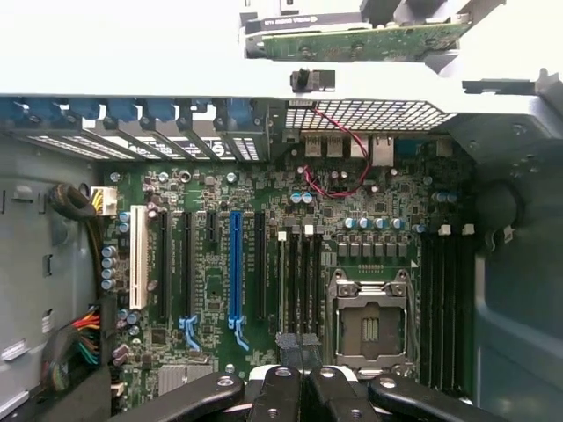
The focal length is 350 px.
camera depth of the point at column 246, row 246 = 30 centimetres.
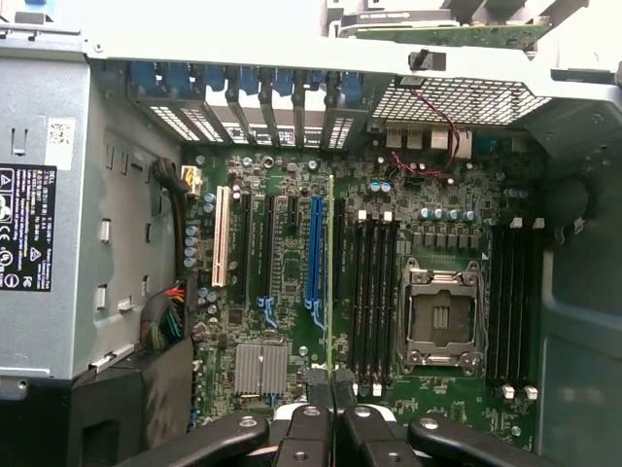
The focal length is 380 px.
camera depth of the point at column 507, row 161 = 35 centimetres.
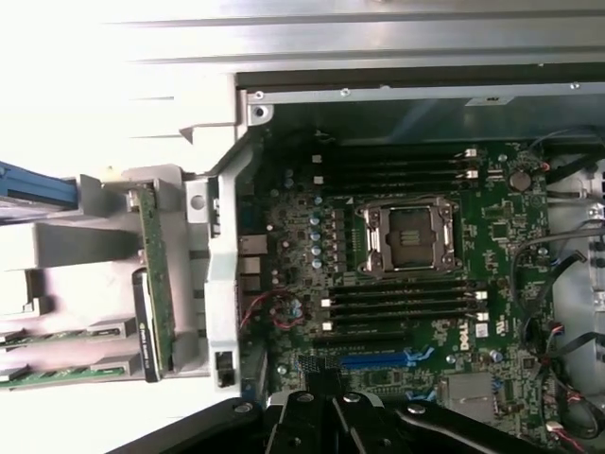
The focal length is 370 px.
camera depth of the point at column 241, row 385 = 21 centimetres.
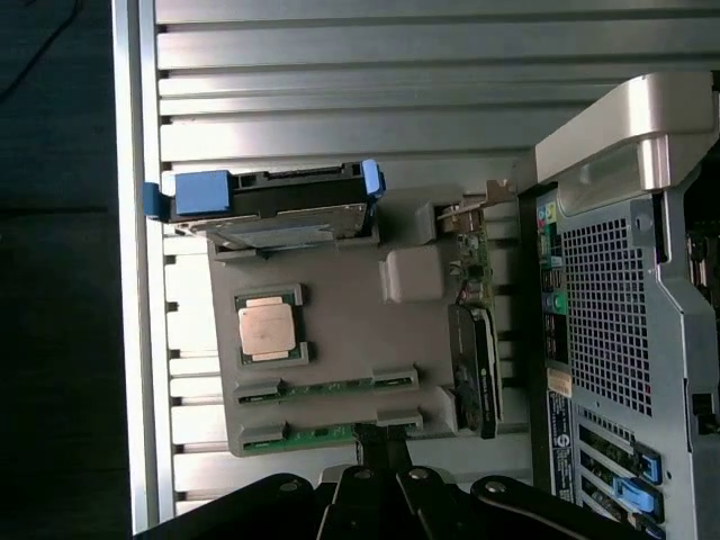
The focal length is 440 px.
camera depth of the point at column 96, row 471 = 120 centimetres.
